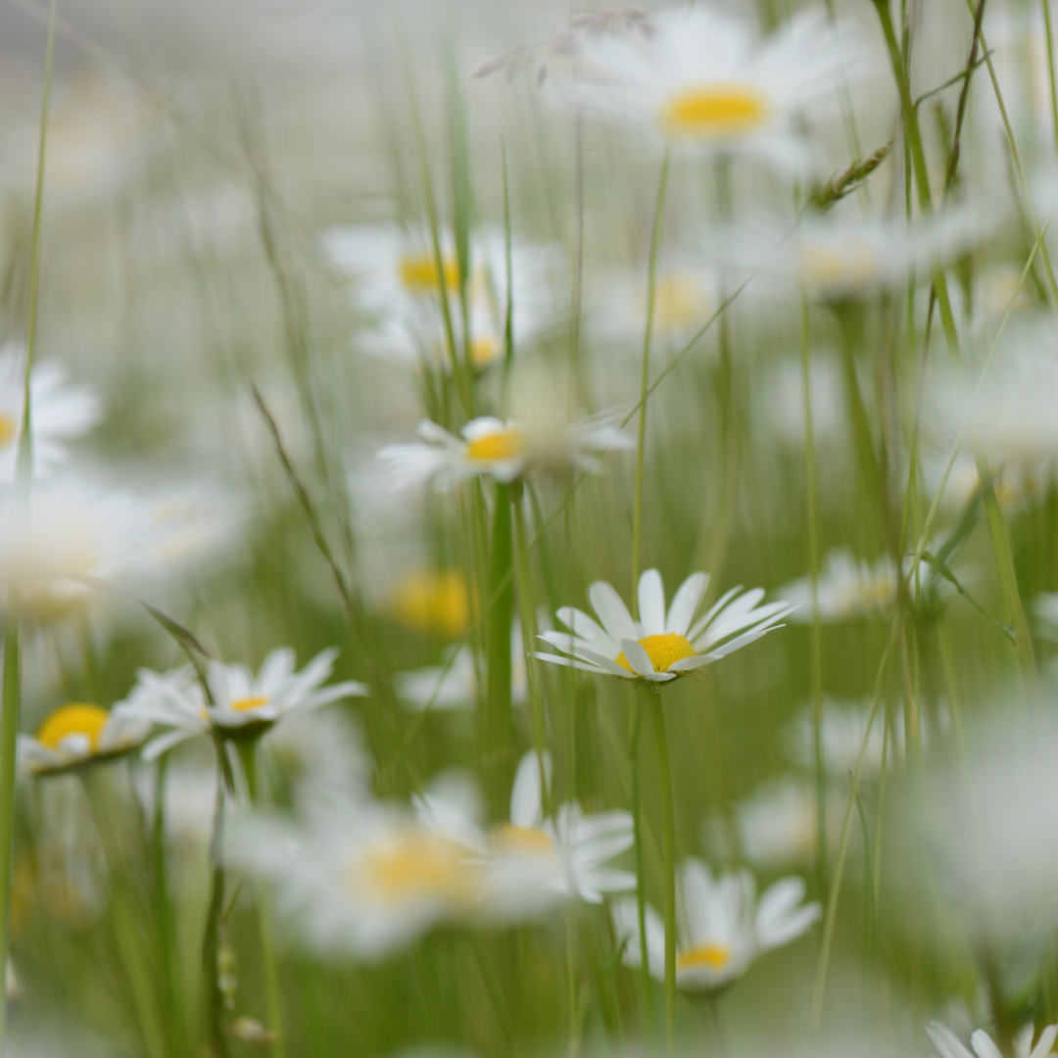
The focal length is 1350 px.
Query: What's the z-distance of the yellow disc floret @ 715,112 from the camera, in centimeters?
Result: The distance from the camera to the yellow disc floret @ 715,112 is 23.5 centimeters.
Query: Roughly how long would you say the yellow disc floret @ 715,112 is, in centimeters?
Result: In the real world, the longest dimension of the yellow disc floret @ 715,112 is about 1.9 centimeters.
